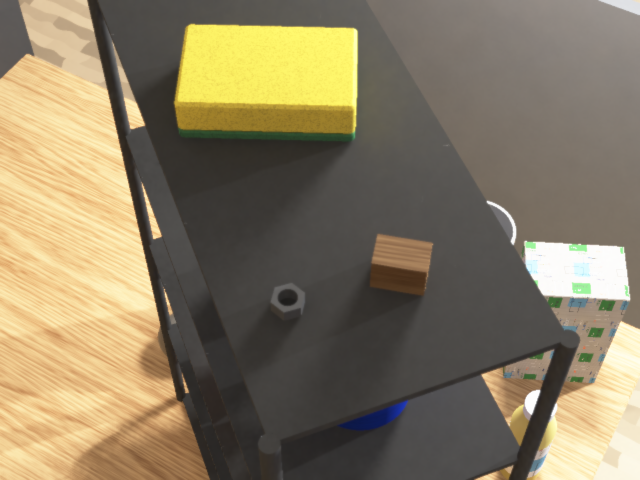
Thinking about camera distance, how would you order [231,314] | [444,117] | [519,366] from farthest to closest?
[444,117]
[519,366]
[231,314]

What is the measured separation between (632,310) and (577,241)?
15.4 centimetres

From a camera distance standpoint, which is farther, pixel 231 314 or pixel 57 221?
pixel 57 221

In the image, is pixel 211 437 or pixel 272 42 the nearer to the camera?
pixel 272 42

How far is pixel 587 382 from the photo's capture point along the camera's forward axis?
1183mm

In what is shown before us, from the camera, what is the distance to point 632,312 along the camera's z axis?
1.669 m

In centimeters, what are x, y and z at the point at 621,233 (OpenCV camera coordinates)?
(43.5, -0.9, 155.1)

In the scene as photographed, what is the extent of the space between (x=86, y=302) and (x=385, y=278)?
753 mm

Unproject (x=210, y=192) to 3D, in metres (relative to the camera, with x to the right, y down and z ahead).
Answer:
(-0.062, -0.027, 0.605)

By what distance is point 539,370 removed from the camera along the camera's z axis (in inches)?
46.03

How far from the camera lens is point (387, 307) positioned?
1.837ft

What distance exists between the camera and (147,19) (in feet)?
2.255

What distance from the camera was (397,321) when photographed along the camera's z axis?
0.555 metres

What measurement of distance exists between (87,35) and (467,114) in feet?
3.958

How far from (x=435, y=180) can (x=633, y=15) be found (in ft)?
2.487

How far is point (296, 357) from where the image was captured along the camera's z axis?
1.779ft

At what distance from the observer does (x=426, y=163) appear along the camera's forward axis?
617mm
